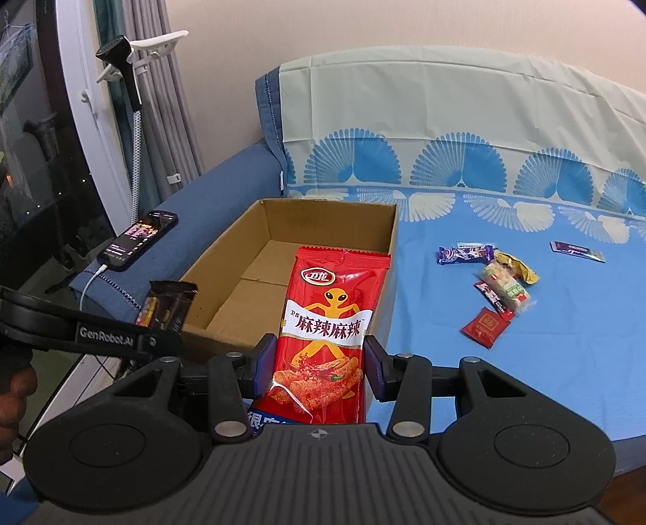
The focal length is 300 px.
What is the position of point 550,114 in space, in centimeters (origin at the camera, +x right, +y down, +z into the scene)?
(61.3, -41.5, 54.8)

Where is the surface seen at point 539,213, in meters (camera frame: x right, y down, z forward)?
(0.579, -0.149, 0.639)

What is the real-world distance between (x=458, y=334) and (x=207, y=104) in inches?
44.96

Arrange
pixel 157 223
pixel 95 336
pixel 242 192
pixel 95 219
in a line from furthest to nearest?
1. pixel 95 219
2. pixel 242 192
3. pixel 157 223
4. pixel 95 336

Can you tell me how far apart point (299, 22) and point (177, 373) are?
1.047 metres

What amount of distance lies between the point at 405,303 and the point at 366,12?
0.846m

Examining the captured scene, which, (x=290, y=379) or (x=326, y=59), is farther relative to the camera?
(x=326, y=59)

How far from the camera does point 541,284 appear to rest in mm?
467

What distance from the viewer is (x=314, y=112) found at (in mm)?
750

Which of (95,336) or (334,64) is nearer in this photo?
(95,336)

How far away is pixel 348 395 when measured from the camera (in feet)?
0.414

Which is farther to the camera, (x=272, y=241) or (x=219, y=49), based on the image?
(x=219, y=49)

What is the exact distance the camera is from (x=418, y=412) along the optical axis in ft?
0.207

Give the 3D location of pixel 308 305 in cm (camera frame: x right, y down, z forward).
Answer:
(-0.6, 1.9, 16.0)

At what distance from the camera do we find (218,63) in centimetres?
87.5

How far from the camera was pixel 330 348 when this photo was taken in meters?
0.142

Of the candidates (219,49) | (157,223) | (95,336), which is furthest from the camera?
(219,49)

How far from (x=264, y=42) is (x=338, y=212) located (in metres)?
0.737

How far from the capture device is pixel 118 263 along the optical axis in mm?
392

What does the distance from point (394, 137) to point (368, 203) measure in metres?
0.324

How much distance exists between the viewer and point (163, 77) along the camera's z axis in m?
0.837

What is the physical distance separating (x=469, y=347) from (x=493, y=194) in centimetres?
50.9

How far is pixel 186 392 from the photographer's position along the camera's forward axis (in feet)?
0.270
